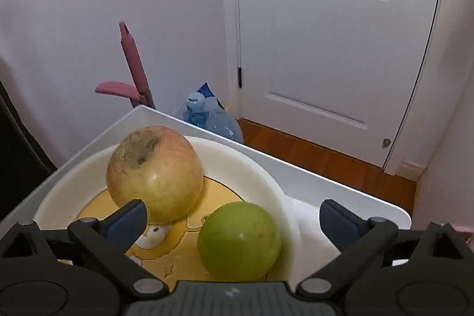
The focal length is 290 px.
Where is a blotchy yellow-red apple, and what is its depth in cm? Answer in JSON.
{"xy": [154, 174], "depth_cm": 18.0}
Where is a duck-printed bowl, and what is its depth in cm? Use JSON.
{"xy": [258, 168], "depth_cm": 22.1}
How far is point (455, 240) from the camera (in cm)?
6.6
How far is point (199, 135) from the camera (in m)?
0.253
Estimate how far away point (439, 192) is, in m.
0.803
